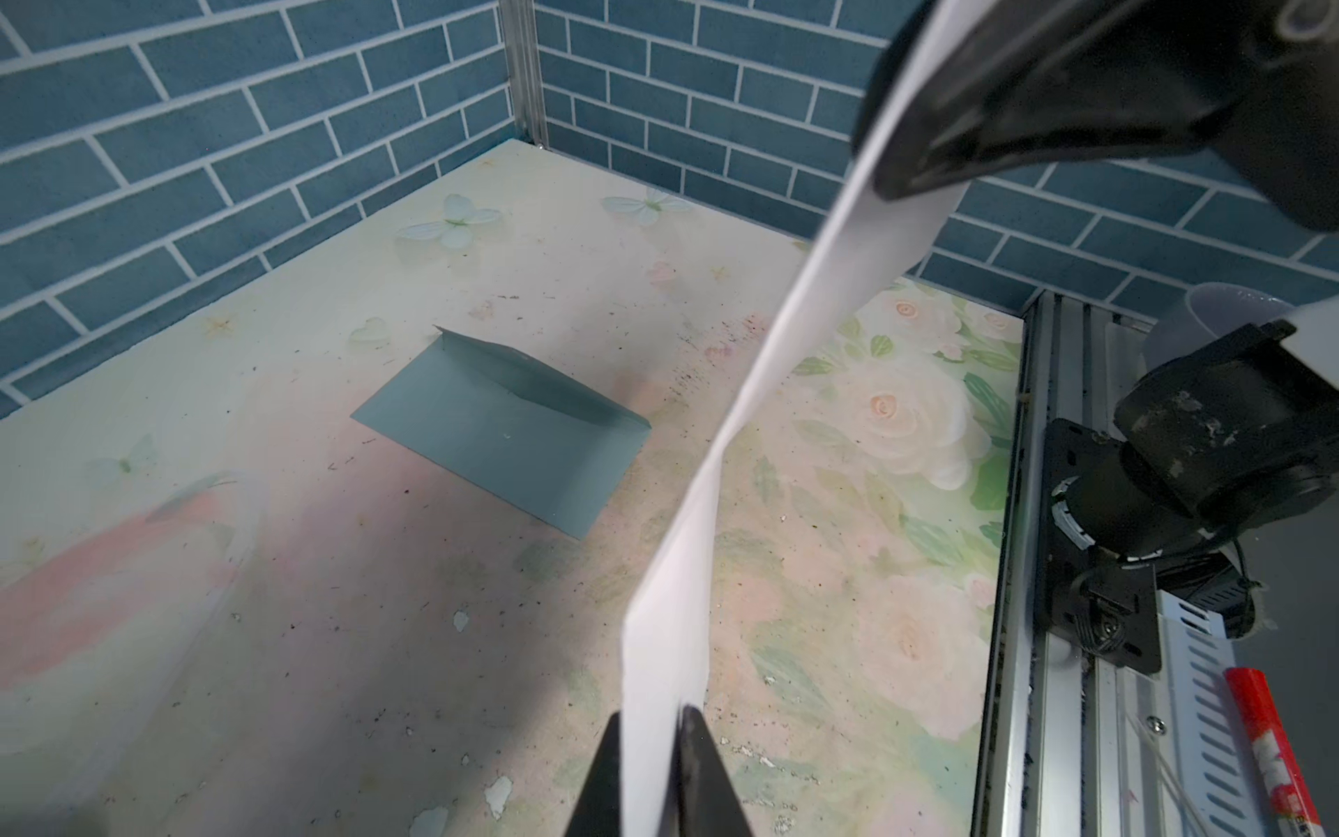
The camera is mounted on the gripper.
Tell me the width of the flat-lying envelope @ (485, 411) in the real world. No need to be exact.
~11 cm
